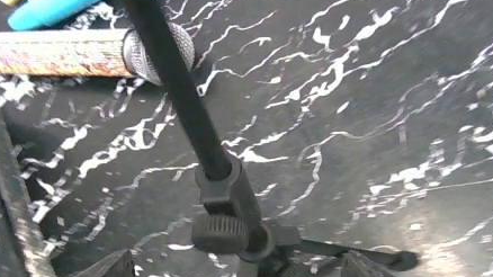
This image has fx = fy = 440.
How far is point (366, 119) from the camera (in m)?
0.325
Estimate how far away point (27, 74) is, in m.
0.449
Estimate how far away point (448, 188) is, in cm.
29.9
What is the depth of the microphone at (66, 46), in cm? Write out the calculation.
Real span ≈ 4.0 cm
Edges: (64, 76), (68, 30)
Apparent span = √((68 - 64)² + (76 - 30)²) = 46 px
Distance = focal length × real span / apparent span = 440 × 4.0 / 46 = 38.3 cm
